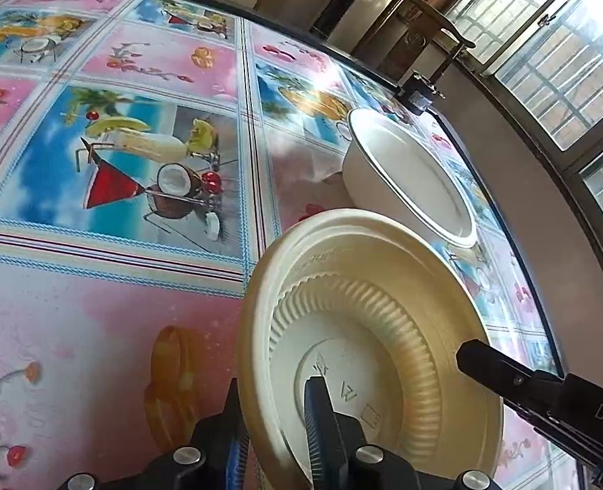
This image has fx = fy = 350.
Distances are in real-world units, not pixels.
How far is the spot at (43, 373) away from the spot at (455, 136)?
27.6 inches
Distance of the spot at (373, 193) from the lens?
8.6 inches
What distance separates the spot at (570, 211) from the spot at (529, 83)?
30.5 inches
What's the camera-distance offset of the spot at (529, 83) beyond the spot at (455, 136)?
26.4 inches
